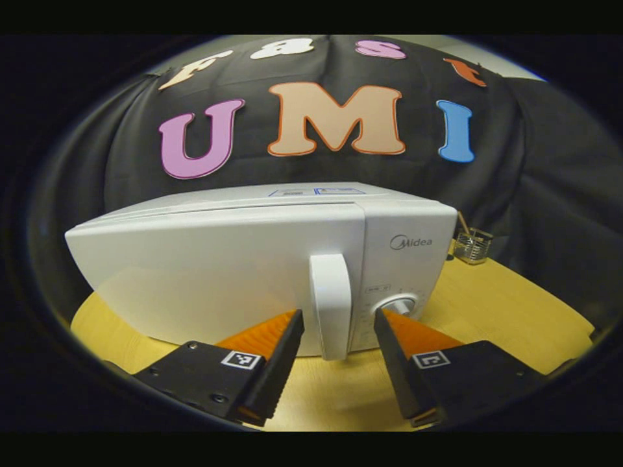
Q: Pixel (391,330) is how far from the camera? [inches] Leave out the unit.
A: 4.0
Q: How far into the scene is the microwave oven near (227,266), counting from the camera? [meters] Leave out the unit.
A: 0.135
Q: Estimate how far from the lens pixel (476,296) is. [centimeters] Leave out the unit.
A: 29.5
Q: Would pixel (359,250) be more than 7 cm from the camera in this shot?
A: Yes
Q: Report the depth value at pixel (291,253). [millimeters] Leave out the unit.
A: 132
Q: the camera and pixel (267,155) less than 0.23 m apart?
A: No
